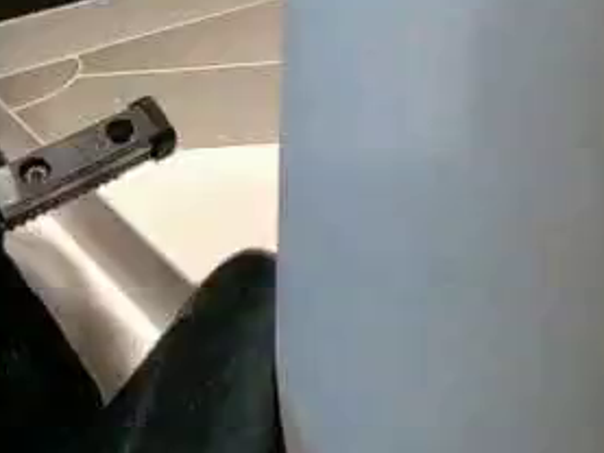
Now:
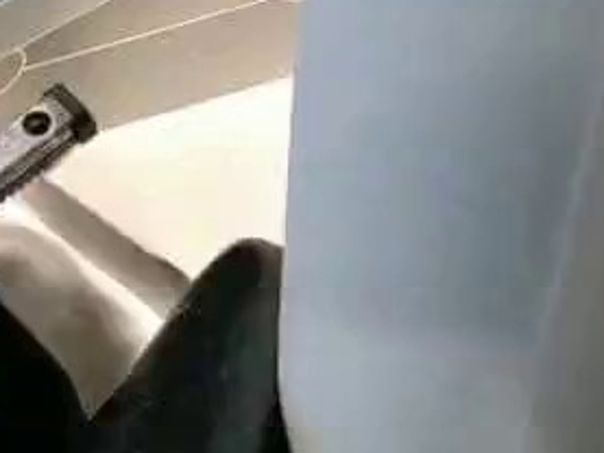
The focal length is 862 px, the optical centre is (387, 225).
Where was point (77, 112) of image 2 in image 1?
[164, 127]
